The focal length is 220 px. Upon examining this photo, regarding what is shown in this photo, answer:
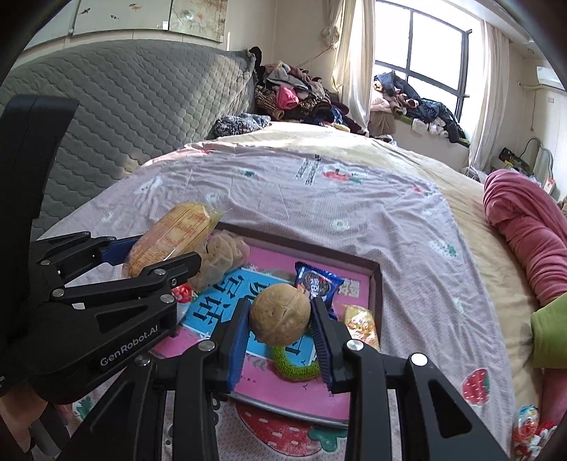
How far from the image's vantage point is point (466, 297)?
0.279m

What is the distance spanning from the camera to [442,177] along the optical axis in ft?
2.725

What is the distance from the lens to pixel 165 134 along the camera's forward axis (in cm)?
73.4

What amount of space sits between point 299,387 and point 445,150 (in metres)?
2.892

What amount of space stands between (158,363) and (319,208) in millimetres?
408

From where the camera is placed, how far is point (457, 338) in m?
0.223

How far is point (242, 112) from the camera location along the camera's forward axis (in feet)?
4.086

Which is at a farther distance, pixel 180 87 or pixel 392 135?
pixel 392 135

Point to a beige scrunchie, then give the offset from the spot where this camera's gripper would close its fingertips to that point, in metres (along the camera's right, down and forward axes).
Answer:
(223,255), offset (-0.076, -0.026, 0.144)

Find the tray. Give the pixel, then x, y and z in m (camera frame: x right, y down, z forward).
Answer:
(376,284), at (0.132, 0.051, 0.282)

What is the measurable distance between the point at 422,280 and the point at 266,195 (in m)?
0.353

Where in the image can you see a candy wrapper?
(532, 429)

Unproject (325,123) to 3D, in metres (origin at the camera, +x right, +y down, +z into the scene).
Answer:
(0.346, -0.980, 1.498)

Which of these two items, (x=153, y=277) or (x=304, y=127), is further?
(x=304, y=127)

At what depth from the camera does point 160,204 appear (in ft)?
1.424

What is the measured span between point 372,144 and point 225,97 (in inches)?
35.77

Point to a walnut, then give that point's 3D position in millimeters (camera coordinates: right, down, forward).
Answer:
(280,314), at (-1, 32, 102)

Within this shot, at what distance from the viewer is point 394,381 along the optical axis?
0.064 metres

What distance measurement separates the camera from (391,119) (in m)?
1.915

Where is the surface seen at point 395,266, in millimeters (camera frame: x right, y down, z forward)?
(188, 31, 326)

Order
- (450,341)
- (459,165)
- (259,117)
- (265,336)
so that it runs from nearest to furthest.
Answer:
(265,336) < (450,341) < (259,117) < (459,165)
